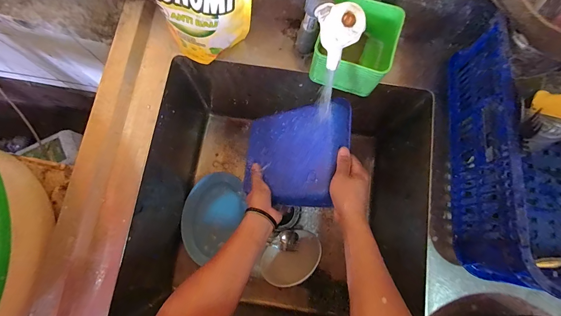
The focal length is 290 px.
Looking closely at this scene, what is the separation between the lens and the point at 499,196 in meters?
0.389

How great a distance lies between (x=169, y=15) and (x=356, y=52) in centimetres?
33.0

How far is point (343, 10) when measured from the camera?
324mm

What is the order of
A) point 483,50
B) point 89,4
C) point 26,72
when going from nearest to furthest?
point 483,50
point 89,4
point 26,72

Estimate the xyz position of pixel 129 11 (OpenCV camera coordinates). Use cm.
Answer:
(-29.1, -28.2, 54.4)

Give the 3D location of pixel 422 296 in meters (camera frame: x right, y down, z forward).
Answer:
(0.233, 0.229, 0.480)

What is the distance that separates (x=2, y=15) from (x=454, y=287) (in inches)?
43.50

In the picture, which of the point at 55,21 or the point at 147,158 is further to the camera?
the point at 55,21

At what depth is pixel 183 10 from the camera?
436 mm

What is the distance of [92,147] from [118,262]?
0.200m

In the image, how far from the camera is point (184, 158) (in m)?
0.725

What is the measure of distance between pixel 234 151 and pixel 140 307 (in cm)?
42.3

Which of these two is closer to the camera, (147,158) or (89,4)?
(147,158)

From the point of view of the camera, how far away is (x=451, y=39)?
21.34 inches

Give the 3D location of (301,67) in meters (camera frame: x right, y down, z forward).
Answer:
(0.038, -0.171, 0.544)

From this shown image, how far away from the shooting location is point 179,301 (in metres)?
0.388

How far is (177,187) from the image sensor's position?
0.681m

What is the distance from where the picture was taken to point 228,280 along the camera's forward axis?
1.393ft

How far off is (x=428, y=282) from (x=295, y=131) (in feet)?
1.116

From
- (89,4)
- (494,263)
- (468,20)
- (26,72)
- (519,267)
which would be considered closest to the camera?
(519,267)

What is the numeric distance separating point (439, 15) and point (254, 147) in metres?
0.415

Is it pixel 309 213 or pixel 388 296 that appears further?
pixel 309 213

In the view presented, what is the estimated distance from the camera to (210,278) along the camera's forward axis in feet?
1.381
